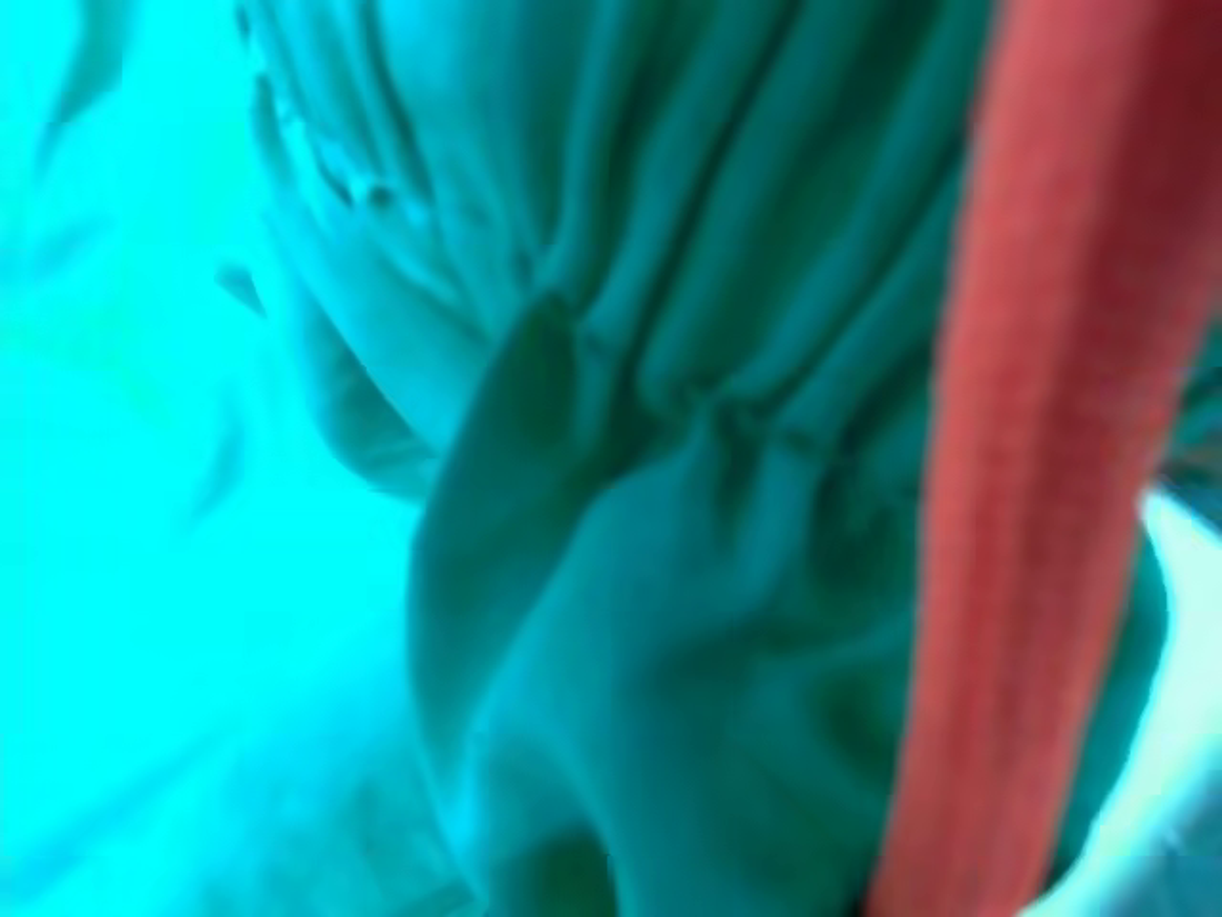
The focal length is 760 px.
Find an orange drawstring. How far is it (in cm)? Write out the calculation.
Location: (1012, 478)
Endpoints: (931, 442), (1152, 474)
Size in pixels = sqrt((1152 - 931)^2 + (474 - 442)^2) = 223 px
Actual size ≈ 3.7 cm
Distance from the camera = focal length * actual size / size in pixels = 760 * 3.7 / 223 = 12.6 cm
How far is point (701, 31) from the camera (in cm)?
10.8
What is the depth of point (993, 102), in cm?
10.5
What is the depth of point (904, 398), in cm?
12.3
